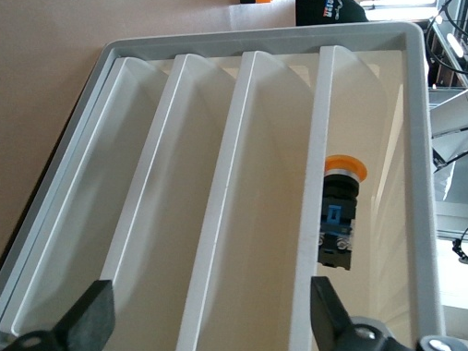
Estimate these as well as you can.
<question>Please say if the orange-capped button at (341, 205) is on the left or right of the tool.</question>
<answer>Right</answer>
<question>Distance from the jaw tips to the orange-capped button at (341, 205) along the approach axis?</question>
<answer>8.8 cm</answer>
